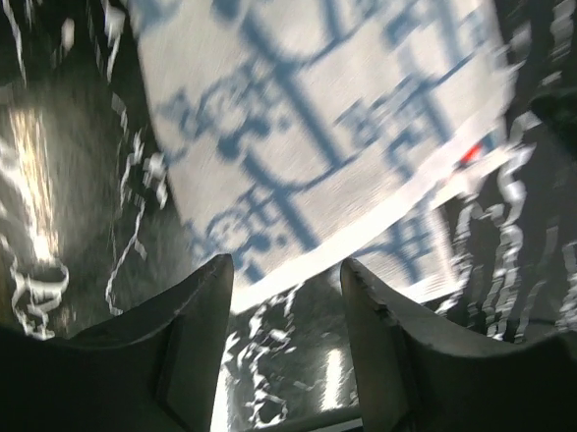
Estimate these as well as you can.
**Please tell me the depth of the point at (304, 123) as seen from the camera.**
Estimated at 20.8 centimeters.

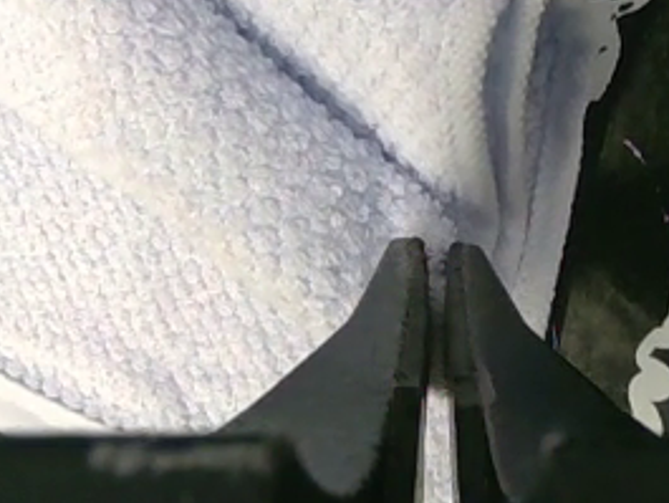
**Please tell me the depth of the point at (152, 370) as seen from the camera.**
Estimated at 20.7 centimeters.

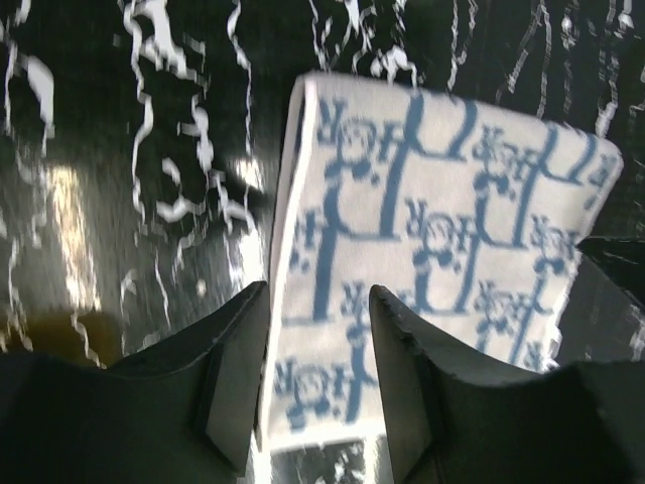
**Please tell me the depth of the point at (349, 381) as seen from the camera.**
Estimated at 27.4 centimeters.

